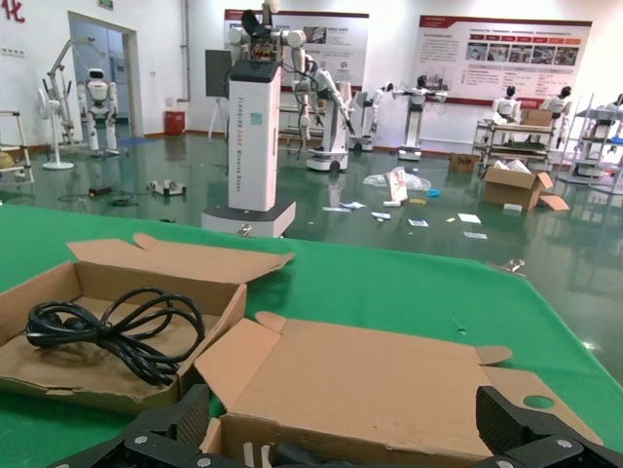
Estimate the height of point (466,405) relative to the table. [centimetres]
It's 2.5 cm up.
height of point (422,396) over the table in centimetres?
Its height is 2.6 cm.
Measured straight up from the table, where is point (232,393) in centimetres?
It's 5.1 cm up.
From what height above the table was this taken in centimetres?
The camera is at 28.7 cm.
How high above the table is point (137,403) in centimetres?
It's 3.5 cm up.
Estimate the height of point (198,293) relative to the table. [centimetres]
Its height is 2.9 cm.
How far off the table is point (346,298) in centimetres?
Its height is 0.0 cm.
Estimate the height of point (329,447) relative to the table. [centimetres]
Its height is 4.6 cm.
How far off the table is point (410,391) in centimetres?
Its height is 2.6 cm.
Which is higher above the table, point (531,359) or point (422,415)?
It's point (422,415).
